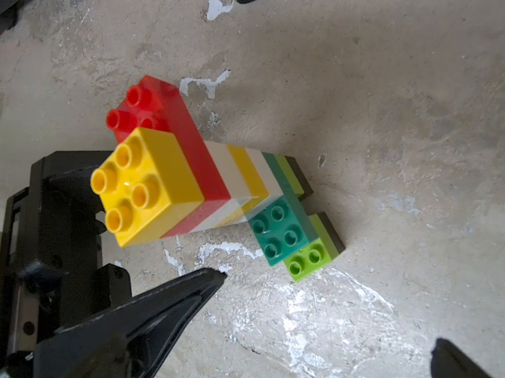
Right now, the small square yellow plastic brick at (146, 188) is 0.069 m from the gripper tips.
Getting the fingertips onto the red lego brick at (152, 107) requires moving 0.056 m left, 0.052 m up and 0.078 m forward.
